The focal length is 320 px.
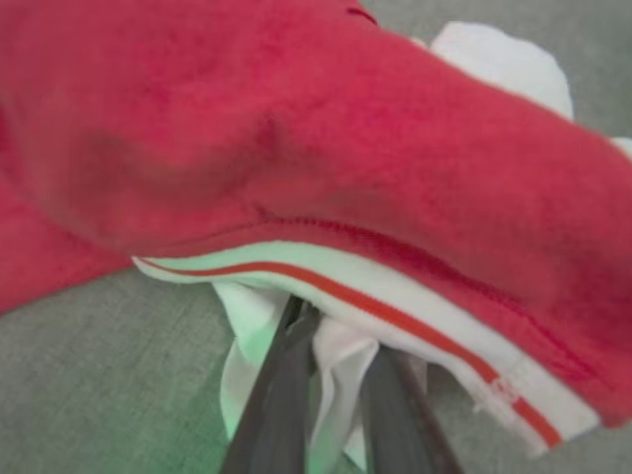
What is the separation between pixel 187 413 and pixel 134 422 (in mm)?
19

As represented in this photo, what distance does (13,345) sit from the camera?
5.24 inches

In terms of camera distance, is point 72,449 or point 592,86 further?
point 592,86

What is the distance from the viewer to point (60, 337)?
0.13m

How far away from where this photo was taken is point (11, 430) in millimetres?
120

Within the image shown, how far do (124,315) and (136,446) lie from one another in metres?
0.05

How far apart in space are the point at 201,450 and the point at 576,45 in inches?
10.49

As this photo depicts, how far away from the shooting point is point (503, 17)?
0.591 feet

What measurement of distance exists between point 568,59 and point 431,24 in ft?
0.26

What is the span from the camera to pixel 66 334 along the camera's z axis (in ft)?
0.43

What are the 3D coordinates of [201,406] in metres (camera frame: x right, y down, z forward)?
(-0.040, 0.059, 0.116)

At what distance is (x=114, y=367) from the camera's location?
0.410 feet

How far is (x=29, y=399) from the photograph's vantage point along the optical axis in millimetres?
124

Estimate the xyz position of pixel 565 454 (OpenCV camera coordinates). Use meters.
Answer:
(0.083, 0.073, 0.102)

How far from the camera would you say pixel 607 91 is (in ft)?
0.51

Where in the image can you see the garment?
(322, 145)

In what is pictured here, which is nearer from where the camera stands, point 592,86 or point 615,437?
point 615,437
